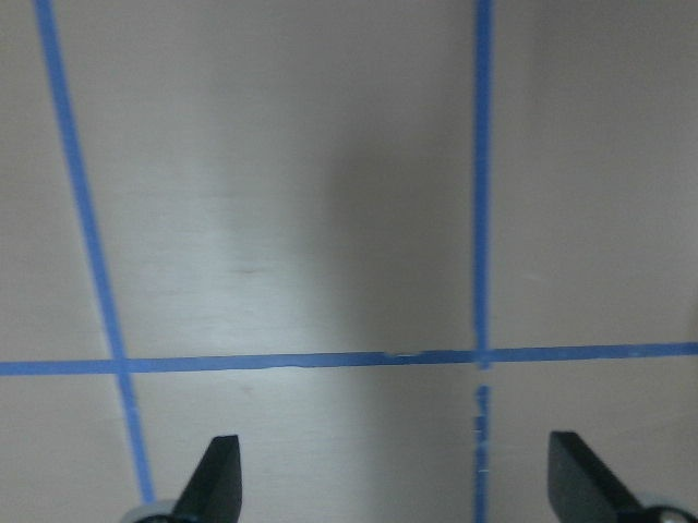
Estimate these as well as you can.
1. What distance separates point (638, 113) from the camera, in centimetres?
29.7 cm.
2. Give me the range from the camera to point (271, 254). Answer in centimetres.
31.5 cm.
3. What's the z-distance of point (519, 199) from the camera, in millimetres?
310 mm.
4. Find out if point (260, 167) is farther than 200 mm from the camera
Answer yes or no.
Yes.
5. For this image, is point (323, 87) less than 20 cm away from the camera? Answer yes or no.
No.
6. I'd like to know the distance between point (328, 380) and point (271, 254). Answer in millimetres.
95 mm.
